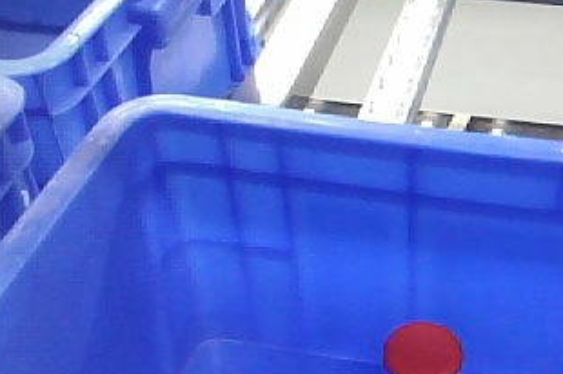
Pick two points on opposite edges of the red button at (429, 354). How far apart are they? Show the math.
Physical span ≈ 3.8 cm
Opposite edges: (384, 354), (464, 354)
Span in pixels = 464 − 384 = 80 px
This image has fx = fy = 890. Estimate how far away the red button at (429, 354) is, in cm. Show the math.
Depth = focal length × physical span / span in pixels = 890 × 3.8 / 80 = 42.3 cm
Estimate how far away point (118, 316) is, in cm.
43.2
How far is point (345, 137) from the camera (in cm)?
41.1
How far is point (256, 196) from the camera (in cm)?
44.8
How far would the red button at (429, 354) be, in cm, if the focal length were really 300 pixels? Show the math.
Depth = focal length × physical span / span in pixels = 300 × 3.8 / 80 = 14.2 cm
